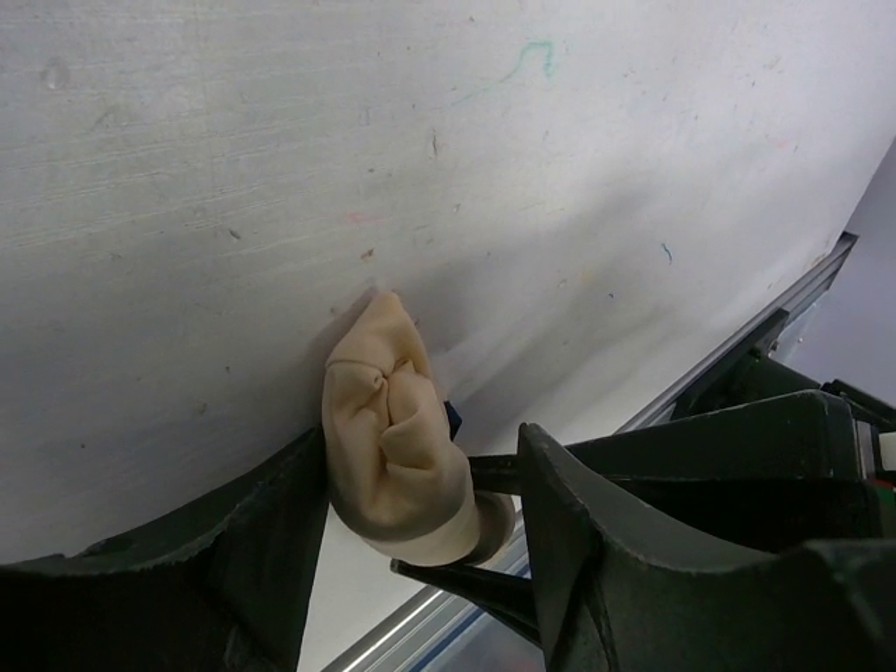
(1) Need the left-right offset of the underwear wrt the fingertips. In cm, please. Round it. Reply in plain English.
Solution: To line the gripper up with the underwear, it needs to move 1 cm left.
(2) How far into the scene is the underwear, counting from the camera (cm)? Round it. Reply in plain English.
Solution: From where the picture was taken, the underwear is about 13 cm away.
